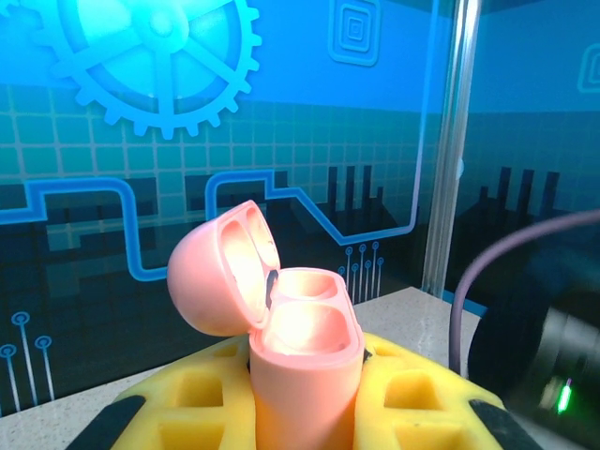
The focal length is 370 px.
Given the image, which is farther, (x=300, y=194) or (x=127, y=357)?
(x=300, y=194)

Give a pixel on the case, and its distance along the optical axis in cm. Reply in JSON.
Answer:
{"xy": [305, 356], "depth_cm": 6.1}

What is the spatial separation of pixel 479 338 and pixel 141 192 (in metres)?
0.457

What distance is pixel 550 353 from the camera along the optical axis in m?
0.130

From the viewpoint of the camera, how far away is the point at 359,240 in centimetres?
75.0

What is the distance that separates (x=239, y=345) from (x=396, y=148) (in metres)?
0.726

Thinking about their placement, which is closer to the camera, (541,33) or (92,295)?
(92,295)

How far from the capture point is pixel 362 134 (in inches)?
27.38

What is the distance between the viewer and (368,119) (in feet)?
2.284

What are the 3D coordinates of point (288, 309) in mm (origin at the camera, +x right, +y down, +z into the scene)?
(-2, 18, 75)

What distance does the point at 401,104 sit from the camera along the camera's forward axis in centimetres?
73.5

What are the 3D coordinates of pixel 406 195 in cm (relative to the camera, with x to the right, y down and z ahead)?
(23.3, -6.4, 80.0)

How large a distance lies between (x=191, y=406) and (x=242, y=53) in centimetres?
55.2

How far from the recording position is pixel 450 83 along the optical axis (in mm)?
781

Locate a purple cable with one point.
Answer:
(514, 240)

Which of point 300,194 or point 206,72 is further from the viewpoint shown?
point 300,194

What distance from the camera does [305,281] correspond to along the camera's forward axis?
104 millimetres

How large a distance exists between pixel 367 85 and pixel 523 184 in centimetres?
36.1

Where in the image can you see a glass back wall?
(281, 112)

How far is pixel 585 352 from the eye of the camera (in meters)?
0.126
